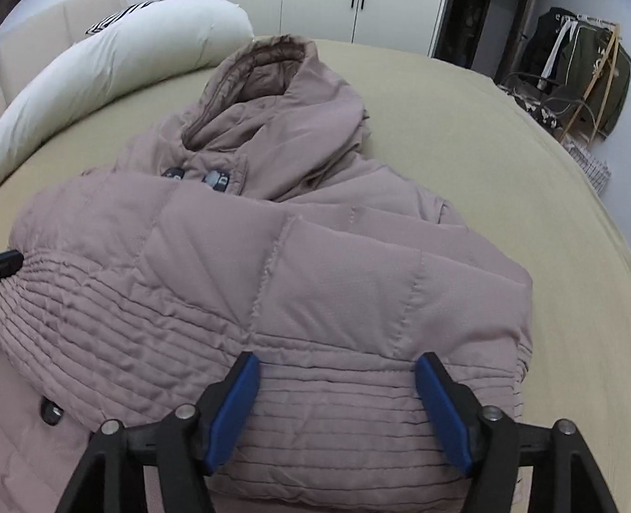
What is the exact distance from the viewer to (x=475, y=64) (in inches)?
90.55

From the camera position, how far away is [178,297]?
130 millimetres

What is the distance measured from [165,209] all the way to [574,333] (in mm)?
335

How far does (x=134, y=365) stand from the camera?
10.8cm

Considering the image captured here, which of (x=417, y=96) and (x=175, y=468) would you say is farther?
(x=417, y=96)

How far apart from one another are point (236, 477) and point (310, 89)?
1.089ft

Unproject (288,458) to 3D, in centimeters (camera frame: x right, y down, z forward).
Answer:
(-1.2, 7.7, 8.8)

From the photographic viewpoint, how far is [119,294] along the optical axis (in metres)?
0.13

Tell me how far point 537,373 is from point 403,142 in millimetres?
307

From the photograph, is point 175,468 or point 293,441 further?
point 293,441

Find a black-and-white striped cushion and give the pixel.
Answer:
[119, 14]

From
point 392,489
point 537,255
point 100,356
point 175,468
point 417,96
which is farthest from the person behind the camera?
point 417,96

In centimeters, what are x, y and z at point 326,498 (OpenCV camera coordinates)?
(0.2, 9.2, 7.8)

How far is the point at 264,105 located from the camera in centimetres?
30.6

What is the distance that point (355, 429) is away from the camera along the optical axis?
9.5 centimetres

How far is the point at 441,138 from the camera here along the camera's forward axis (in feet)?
1.19

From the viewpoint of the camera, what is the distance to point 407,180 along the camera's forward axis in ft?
0.73

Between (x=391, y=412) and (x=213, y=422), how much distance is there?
7.1cm
